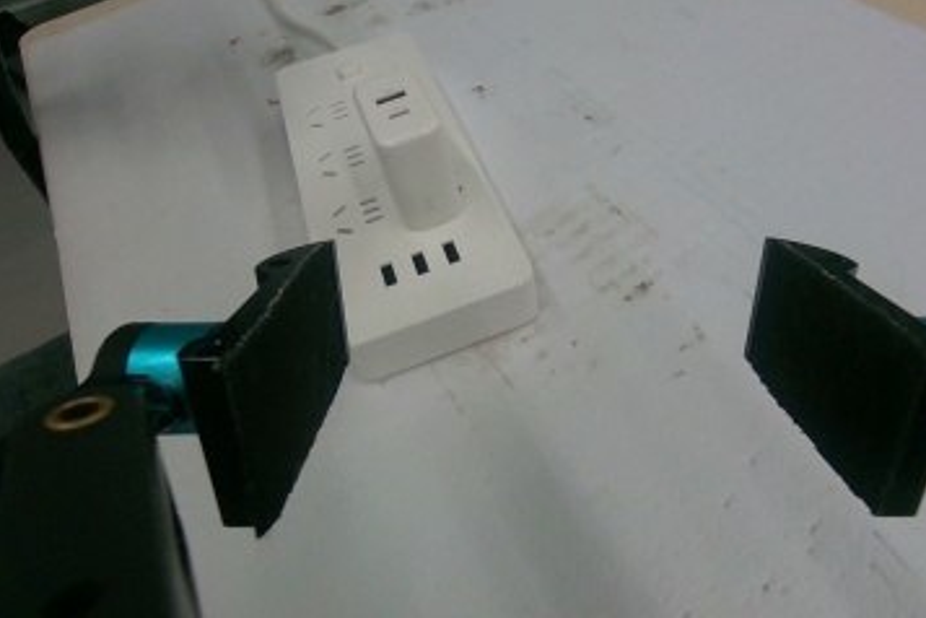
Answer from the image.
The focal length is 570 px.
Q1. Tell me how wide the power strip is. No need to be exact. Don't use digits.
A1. Three inches

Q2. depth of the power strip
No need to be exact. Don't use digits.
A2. Nine inches

